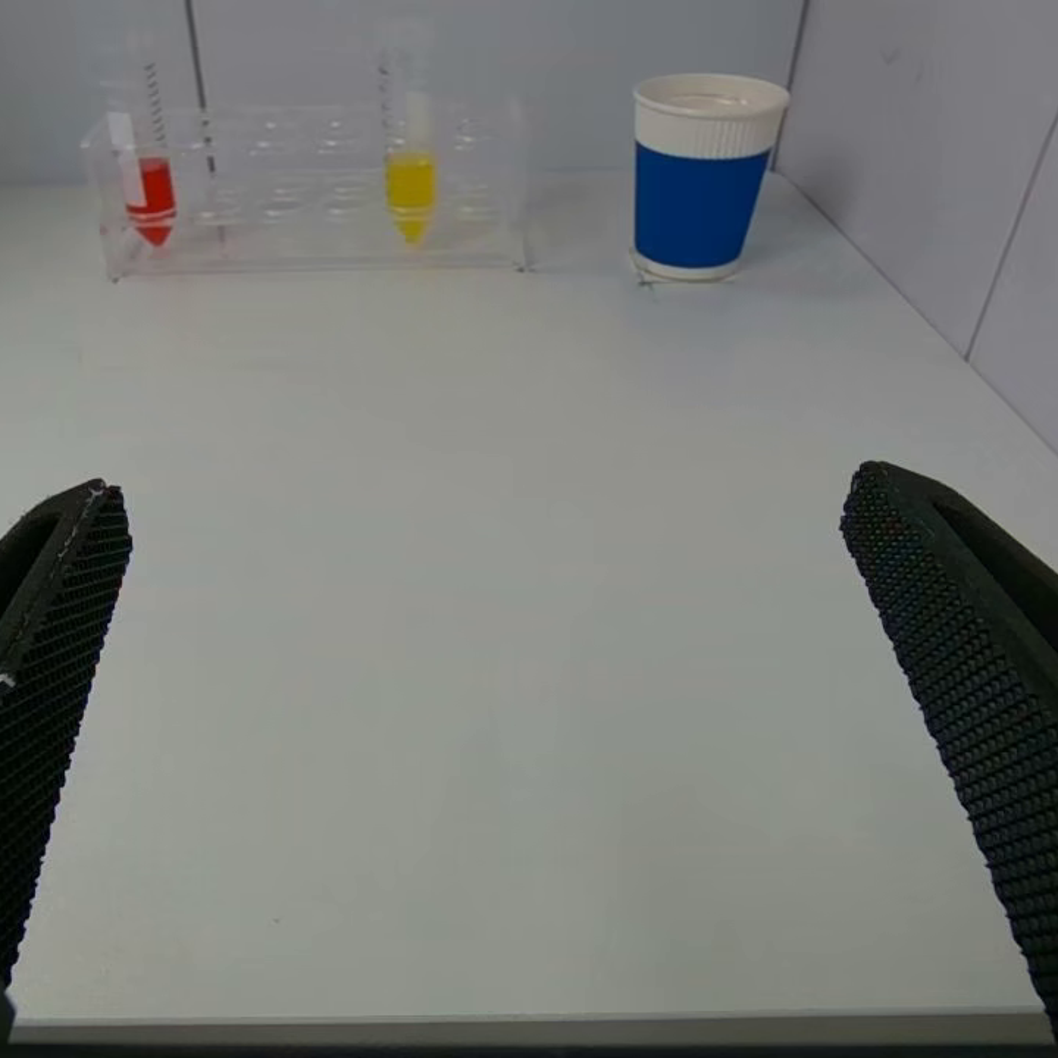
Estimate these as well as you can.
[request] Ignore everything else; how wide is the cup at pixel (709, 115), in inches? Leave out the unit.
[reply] 2.5
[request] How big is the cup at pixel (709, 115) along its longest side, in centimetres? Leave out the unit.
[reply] 10.9
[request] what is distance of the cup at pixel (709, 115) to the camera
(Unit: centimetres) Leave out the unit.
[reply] 45.9
